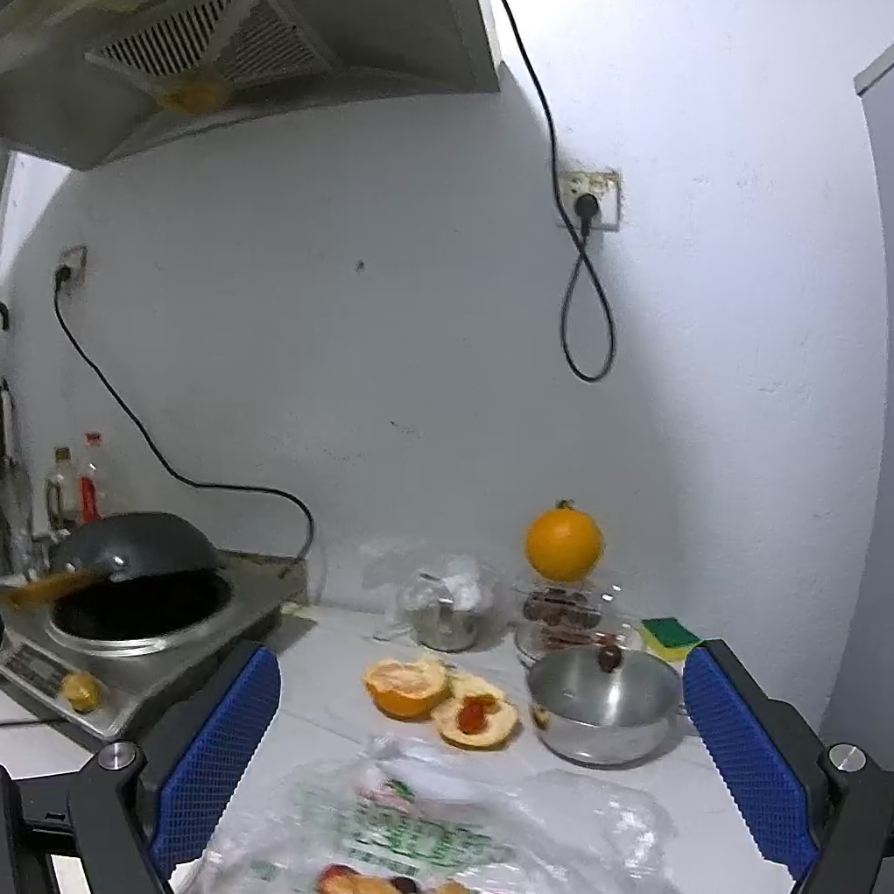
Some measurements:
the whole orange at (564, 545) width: 91 millimetres
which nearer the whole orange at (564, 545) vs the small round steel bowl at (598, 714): the small round steel bowl
